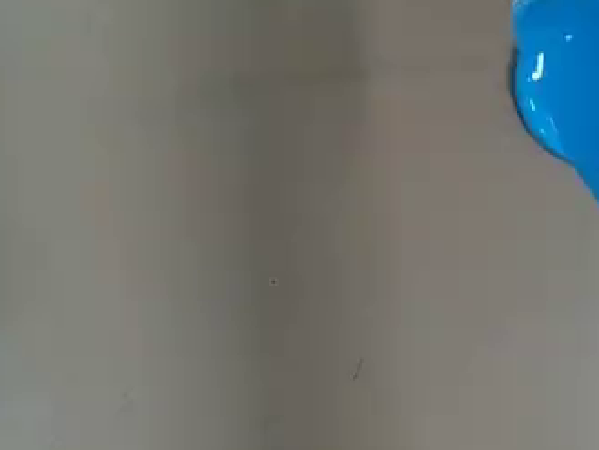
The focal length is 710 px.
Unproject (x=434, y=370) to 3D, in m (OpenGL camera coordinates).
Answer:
(0.110, -0.119, -0.559)

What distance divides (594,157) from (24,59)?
1.625 ft

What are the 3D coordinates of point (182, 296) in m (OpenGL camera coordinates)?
(-0.094, -0.059, -0.587)

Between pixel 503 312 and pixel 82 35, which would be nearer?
pixel 503 312

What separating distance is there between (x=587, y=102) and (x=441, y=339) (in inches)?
12.97

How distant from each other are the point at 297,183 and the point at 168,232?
11.3 cm

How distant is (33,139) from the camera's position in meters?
0.609

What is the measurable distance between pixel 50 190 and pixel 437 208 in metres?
0.317

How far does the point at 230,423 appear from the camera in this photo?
1.890 feet

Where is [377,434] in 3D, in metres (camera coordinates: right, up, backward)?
(0.064, -0.172, -0.561)

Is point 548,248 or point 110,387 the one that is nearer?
point 548,248

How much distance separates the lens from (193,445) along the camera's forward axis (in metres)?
0.579

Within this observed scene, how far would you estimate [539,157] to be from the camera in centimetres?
55.9

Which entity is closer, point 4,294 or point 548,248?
point 548,248

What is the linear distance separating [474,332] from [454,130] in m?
0.164

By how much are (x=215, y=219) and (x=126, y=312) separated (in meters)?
0.106

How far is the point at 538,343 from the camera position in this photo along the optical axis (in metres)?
0.550

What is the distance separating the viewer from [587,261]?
1.803ft

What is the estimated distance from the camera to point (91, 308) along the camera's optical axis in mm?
595

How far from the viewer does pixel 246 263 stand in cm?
58.2

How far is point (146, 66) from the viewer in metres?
0.601
